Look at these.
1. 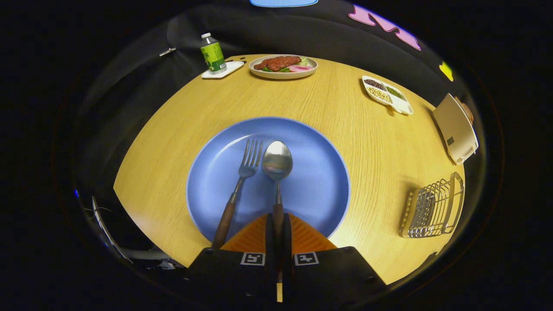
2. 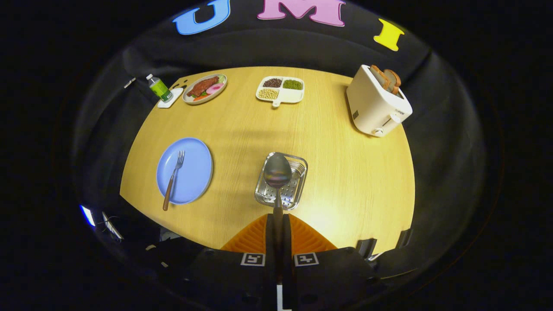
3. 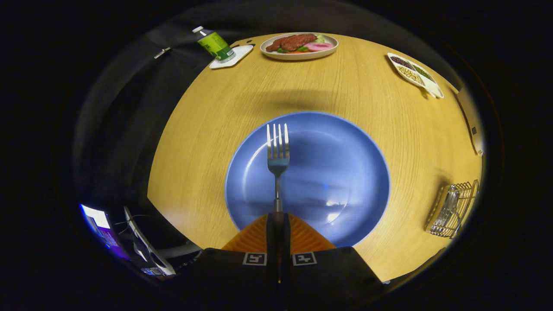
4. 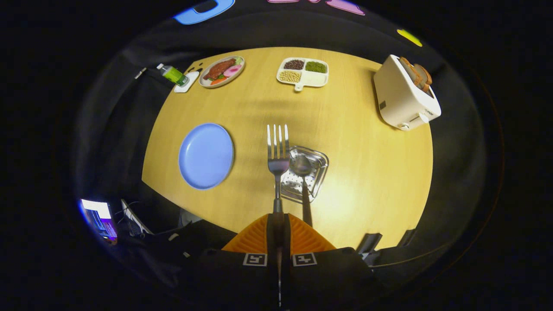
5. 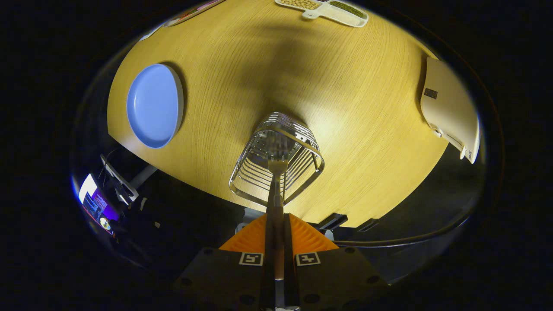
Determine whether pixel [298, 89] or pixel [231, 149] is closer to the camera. pixel [298, 89]
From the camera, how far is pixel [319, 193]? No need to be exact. 28 cm
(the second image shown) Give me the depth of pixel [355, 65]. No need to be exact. 44 cm
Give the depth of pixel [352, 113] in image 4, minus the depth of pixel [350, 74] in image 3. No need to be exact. 11 cm
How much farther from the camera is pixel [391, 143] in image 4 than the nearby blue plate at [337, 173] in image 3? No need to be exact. 12 cm
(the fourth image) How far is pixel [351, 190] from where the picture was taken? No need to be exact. 30 cm
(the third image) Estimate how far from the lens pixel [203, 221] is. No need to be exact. 22 cm
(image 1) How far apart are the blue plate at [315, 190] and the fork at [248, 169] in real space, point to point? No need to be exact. 10 cm
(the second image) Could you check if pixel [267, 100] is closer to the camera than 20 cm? no
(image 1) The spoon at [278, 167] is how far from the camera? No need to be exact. 19 cm
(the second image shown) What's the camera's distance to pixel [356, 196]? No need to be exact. 30 cm
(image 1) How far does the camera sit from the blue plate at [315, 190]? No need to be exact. 18 cm
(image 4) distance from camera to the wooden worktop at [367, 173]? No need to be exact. 29 cm
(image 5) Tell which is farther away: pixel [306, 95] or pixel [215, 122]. pixel [215, 122]
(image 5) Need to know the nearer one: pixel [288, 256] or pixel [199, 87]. pixel [288, 256]
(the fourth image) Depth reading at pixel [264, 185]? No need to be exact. 34 cm
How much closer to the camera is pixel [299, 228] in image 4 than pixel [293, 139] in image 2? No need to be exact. 26 cm
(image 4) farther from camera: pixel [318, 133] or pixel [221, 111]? pixel [221, 111]
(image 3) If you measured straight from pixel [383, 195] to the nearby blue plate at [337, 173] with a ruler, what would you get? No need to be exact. 7 cm
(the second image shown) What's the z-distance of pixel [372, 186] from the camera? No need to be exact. 30 cm
